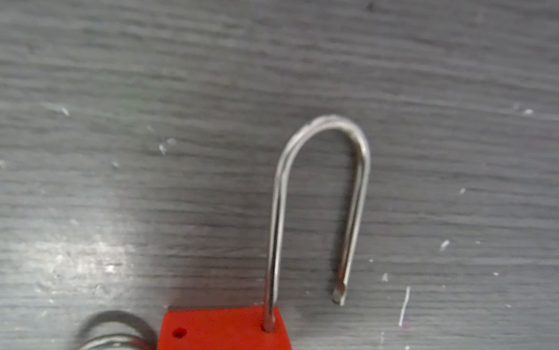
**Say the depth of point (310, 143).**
8.5 centimetres

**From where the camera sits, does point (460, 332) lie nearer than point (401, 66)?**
no

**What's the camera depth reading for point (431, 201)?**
10.0 centimetres

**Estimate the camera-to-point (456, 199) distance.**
10.1 centimetres

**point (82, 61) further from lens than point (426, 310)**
no

